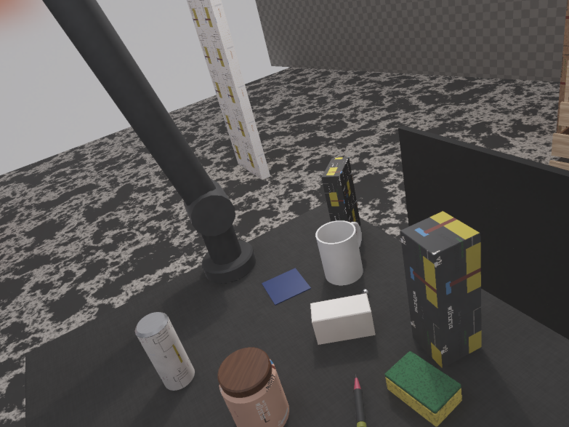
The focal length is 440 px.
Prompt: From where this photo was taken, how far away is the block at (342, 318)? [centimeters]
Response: The depth is 71.1 centimetres.

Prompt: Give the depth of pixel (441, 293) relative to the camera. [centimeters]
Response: Roughly 57.8 centimetres.

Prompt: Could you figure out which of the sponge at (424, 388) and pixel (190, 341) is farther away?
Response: Pixel (190, 341) is further away.

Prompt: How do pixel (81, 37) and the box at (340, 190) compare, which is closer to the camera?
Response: Should be pixel (81, 37).

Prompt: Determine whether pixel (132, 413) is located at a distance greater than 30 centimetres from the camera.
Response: Yes

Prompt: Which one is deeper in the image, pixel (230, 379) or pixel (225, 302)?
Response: Pixel (225, 302) sits farther back.

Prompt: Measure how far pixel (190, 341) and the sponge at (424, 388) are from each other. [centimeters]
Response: It's about 42.9 centimetres.

